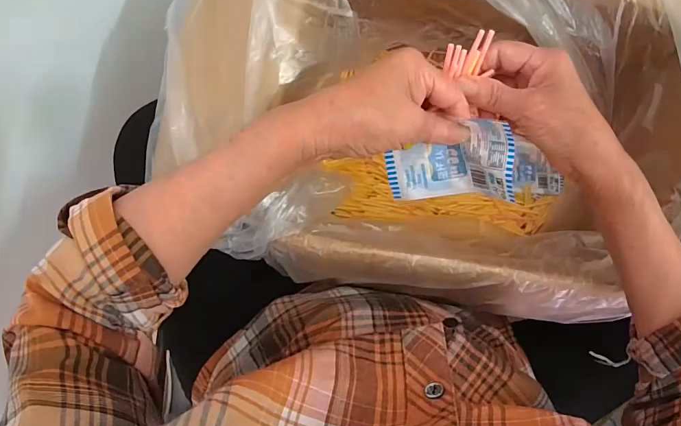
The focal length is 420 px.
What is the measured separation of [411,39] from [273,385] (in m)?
0.404

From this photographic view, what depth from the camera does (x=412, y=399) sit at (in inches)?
9.49

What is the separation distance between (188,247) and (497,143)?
8.54 inches

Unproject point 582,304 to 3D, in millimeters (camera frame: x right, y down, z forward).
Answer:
(199, 80, 306)

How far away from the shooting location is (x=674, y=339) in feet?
0.699

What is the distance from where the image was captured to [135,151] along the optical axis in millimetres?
390

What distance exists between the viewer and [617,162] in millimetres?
232

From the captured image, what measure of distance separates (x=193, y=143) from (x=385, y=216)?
27.2 cm

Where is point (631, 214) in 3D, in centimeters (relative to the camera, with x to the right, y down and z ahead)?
(19.1, 0.3, 23.2)

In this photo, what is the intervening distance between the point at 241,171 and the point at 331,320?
14.9 centimetres

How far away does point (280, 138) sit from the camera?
24.8cm

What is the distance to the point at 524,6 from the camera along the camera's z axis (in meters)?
0.305

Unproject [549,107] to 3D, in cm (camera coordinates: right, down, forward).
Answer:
(13.6, -6.9, 24.7)

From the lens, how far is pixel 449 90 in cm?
27.0

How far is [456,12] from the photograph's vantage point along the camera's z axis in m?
0.430

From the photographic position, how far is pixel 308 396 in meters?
0.224
